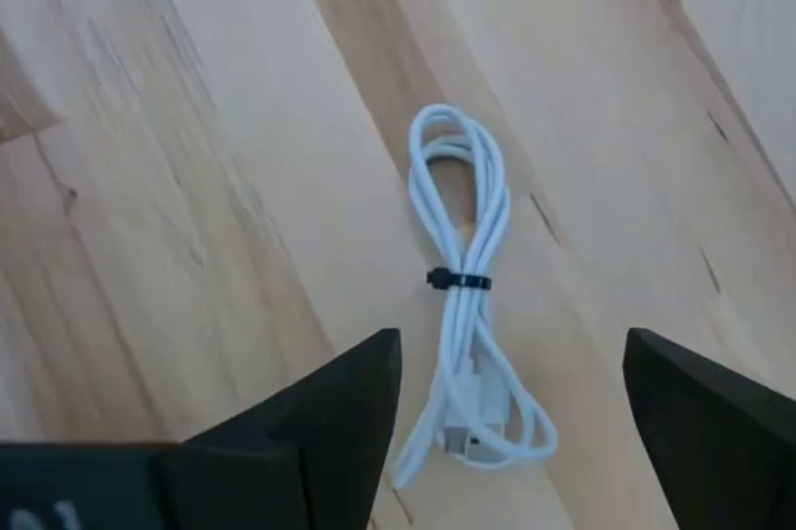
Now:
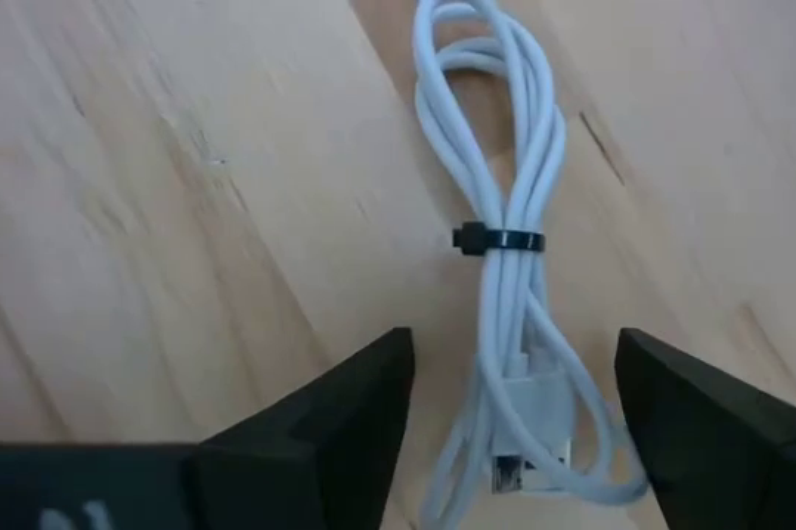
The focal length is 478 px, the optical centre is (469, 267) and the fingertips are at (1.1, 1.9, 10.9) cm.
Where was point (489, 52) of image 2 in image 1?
[463, 145]
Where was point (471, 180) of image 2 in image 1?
[441, 237]
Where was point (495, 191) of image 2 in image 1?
[458, 245]
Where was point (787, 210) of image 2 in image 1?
[683, 269]
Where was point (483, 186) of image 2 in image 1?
[449, 242]
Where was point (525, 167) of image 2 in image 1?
[480, 229]
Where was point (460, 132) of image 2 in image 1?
[434, 202]
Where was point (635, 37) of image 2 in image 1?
[575, 142]
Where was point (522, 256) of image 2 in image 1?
[473, 292]
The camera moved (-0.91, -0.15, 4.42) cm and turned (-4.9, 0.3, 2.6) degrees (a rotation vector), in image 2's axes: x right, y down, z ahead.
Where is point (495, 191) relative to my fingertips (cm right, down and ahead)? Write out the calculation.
Match in image 1: (458, 245)
Lens distortion: small
With the camera's turn undone = (458, 245) rotated by (4.9, -0.3, -2.6) degrees = (453, 204)
Shift in x = 453 - 495 = -42 px
Pixels from centre = 453 - 469 = -16 px
Depth = (focal length · move right - pixels from centre · move ahead) / shift = (478 · (-0.91) - (-16) · 4.42) / (-42) = (-434.98 - (-70.72)) / (-42) = -364.26 / (-42) = 8.7 cm
Right of the camera = (x - centre x) · depth / focal length = (495 - 469) · 8.7 / 478 = 0.5 cm
Down from the camera = (y - centre y) · depth / focal length = (191 - 267) · 8.7 / 478 = -1.4 cm
Offset = (right, down, depth) - fingertips = (0.5, -1.4, 8.7) - (1.1, 1.9, 10.9) = (-0.6, -3.3, -2.2) cm
Between the fingers? no
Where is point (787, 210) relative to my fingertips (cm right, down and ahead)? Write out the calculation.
Match in image 1: (683, 269)
Lens distortion: small
With the camera's turn undone = (683, 269) rotated by (4.9, -0.3, -2.6) degrees = (680, 218)
Shift in x = 680 - 787 = -107 px
Pixels from centre = 680 - 469 = 211 px
Depth = (focal length · move right - pixels from centre · move ahead) / shift = (478 · (-0.91) - 211 · 4.42) / (-107) = (-434.98 - 932.62) / (-107) = -1367.6 / (-107) = 12.8 cm
Right of the camera = (x - centre x) · depth / focal length = (787 - 469) · 12.8 / 478 = 8.5 cm
Down from the camera = (y - centre y) · depth / focal length = (210 - 267) · 12.8 / 478 = -1.5 cm
Offset = (right, down, depth) - fingertips = (8.5, -1.5, 12.8) - (1.1, 1.9, 10.9) = (7.4, -3.4, 1.9) cm
Between the fingers? no
